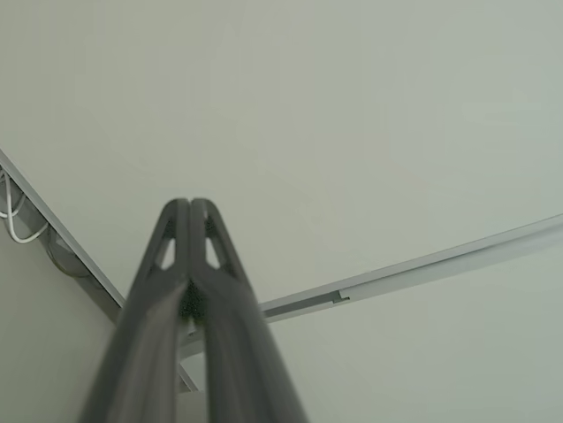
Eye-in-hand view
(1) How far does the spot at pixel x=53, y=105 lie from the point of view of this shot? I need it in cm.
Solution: 61.2
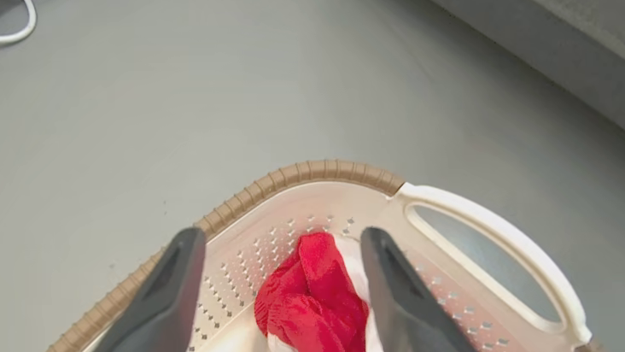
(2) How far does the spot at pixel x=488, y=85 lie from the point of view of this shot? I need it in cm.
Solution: 46.5
